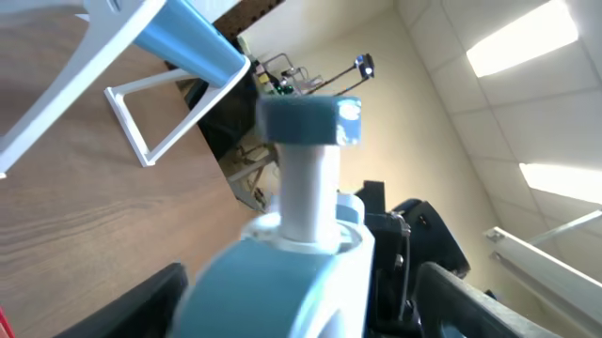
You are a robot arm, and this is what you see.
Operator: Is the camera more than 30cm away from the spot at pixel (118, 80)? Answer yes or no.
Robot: Yes.
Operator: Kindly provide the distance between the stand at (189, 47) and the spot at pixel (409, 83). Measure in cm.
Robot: 419.9cm.
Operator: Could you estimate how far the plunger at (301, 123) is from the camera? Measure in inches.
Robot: 2.3in.
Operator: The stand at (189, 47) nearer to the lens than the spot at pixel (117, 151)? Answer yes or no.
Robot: Yes.
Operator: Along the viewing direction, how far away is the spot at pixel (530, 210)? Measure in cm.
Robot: 354.8cm.
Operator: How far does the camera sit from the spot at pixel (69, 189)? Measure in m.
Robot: 0.417m.
